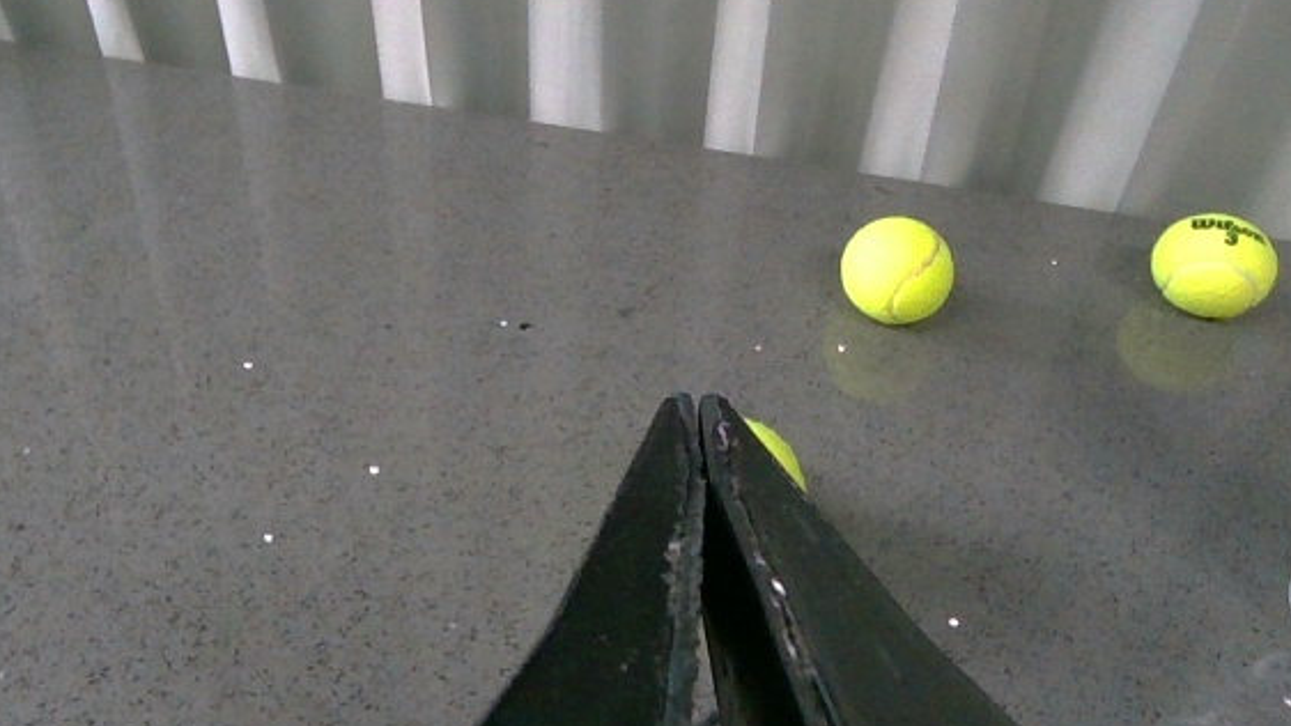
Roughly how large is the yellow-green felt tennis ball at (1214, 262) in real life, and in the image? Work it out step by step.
Real span ≈ 6.6 cm
Opposite edges: (1214, 214), (1214, 318)
Span in the image = 318 − 214 = 104 px
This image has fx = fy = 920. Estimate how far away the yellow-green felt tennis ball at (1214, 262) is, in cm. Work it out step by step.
Depth = focal length × real span / span in the image = 920 × 6.6 / 104 = 58.4 cm
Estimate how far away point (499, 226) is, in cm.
64.8
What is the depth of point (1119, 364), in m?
0.55
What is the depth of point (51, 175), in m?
0.68
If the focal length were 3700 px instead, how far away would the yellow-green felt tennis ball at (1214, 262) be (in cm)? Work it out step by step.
Depth = focal length × real span / span in the image = 3700 × 6.6 / 104 = 234.8 cm
